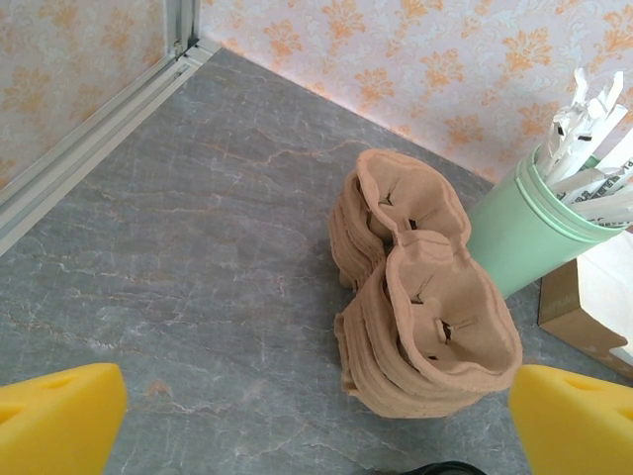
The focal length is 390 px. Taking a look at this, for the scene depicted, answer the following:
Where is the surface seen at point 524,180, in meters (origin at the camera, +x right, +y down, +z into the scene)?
(0.191, -0.052, 0.347)

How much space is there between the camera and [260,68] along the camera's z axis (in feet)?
1.820

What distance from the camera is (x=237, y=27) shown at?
0.553m

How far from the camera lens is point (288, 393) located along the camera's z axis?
1.094 ft

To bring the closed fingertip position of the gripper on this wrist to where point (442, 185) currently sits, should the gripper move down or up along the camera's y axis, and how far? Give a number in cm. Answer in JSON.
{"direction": "up", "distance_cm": 8.4}

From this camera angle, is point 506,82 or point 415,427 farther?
point 506,82

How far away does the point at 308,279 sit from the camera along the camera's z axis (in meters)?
0.397

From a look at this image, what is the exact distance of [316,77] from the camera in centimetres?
56.8

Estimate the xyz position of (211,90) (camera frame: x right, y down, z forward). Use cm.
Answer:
(-13.0, -19.2, 50.2)

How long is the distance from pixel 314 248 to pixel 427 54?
295 mm

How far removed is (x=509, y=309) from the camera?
452 millimetres

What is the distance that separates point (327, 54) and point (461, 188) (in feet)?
0.860

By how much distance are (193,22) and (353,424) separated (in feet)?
1.844

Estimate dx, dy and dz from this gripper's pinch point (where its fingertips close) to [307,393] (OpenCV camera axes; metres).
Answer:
(-0.005, 0.100, 0.245)

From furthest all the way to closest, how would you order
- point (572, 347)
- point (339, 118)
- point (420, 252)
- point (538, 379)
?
point (339, 118), point (572, 347), point (420, 252), point (538, 379)

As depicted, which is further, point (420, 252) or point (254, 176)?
point (254, 176)

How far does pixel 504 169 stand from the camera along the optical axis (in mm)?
571

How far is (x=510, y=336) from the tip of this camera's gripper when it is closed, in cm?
23.7

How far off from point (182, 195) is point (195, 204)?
0.056ft

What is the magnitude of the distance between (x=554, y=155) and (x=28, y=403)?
358 mm

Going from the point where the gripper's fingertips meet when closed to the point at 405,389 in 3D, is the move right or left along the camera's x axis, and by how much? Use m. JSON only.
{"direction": "right", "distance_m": 0.061}

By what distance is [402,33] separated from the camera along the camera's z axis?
1.590 feet

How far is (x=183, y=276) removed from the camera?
36.2 centimetres

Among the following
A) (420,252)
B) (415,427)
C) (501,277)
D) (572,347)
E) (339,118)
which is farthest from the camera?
(339,118)

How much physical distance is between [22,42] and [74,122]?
12.1 cm

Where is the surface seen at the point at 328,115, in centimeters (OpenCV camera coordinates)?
(2.4, -17.1, 54.1)

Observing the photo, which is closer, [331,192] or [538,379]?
[538,379]
